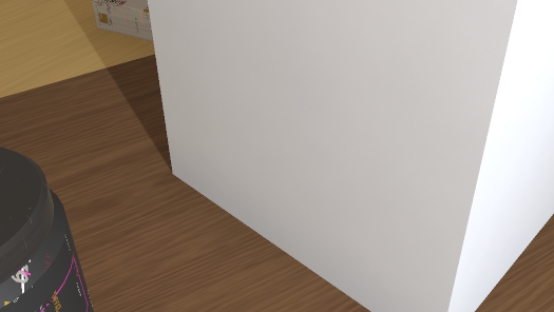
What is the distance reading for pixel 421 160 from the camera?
263 mm

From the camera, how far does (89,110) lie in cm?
48.4

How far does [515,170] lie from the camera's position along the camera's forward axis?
283mm

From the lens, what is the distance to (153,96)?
49.6 centimetres

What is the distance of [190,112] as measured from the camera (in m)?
0.375

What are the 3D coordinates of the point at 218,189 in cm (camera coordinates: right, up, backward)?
(-3.4, -1.9, -39.6)

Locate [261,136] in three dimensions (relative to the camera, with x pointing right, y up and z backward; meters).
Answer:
(-0.008, 0.010, -0.337)

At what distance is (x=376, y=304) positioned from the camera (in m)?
0.337

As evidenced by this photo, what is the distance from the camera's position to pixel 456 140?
24.5 cm

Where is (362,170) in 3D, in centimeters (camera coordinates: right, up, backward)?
(3.8, -0.6, -29.3)

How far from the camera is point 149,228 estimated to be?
393 mm

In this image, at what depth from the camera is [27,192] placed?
25.4 cm
